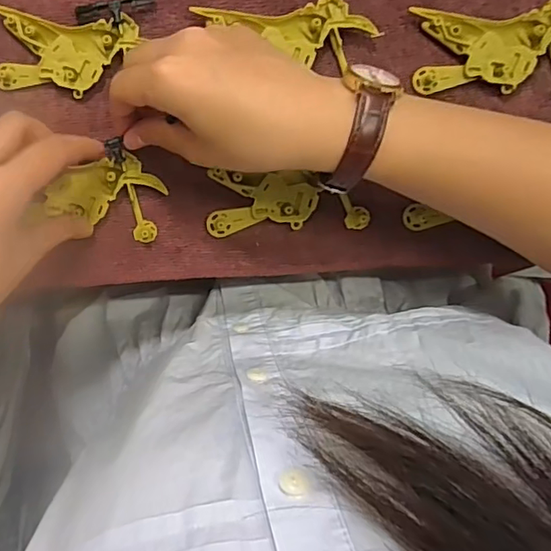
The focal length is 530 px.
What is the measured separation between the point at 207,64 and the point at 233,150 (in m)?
0.042

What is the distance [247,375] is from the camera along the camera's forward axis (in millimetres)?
298

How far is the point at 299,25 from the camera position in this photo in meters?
0.320

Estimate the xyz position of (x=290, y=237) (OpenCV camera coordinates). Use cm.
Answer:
(0.6, -2.5, 33.9)

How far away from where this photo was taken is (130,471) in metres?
0.233

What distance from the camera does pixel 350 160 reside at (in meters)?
0.255

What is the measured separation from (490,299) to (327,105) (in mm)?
261

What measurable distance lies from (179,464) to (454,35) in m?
0.286

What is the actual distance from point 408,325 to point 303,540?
15.5cm

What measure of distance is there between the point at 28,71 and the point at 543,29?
0.306m

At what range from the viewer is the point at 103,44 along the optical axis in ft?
0.961

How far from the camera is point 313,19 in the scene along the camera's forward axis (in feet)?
1.040

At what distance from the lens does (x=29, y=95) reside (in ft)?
0.971

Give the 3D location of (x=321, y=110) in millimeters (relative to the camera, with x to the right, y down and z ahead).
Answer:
(19, -76, 246)

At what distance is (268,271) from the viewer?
34.3 cm

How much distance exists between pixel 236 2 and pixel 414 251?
18.8 centimetres

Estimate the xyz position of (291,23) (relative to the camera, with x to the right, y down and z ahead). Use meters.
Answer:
(0.008, -0.152, 0.316)

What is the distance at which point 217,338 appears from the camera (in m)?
0.355
